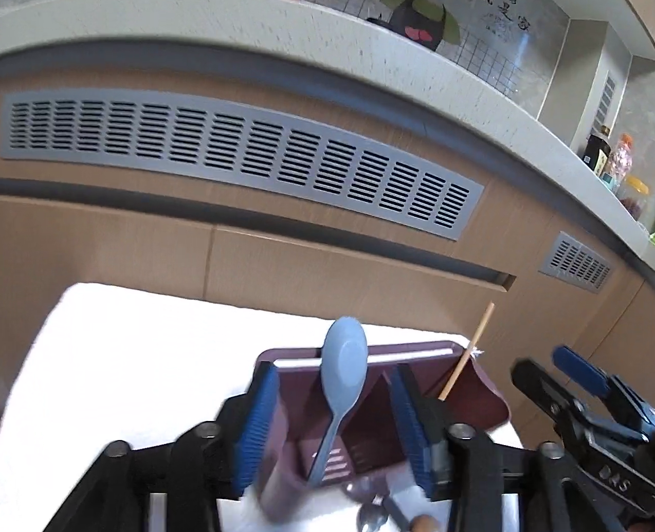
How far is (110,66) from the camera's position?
0.672ft

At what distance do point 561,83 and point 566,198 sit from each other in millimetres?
786

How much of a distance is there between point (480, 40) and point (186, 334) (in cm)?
106.1

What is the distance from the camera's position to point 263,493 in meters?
0.17

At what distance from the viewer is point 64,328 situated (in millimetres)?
236

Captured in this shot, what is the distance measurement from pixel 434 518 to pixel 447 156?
36.5cm

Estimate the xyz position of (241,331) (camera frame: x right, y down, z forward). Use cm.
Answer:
(-9.6, 7.2, 33.8)

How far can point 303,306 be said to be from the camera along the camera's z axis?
0.40 meters

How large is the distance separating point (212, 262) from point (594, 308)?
2.657ft

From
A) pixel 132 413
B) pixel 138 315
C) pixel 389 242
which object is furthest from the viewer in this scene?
pixel 389 242

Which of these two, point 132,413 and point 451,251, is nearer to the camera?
point 132,413

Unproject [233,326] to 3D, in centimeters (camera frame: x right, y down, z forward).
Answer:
(-10.6, 6.7, 34.1)

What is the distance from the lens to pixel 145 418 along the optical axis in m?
0.21

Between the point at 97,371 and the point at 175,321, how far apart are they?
0.351ft

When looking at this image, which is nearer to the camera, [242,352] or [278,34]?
[278,34]

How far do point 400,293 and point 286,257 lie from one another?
0.531ft

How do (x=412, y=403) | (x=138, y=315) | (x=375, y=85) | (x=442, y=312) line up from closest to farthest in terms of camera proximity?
(x=412, y=403) → (x=375, y=85) → (x=138, y=315) → (x=442, y=312)

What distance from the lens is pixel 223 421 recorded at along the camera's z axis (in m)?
0.08

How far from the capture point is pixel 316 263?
369mm

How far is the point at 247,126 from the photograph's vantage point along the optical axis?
27.2 cm

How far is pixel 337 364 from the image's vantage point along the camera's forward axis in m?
0.19

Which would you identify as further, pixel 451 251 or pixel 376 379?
pixel 451 251

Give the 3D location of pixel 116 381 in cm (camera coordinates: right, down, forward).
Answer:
(-19.1, 10.0, 22.4)
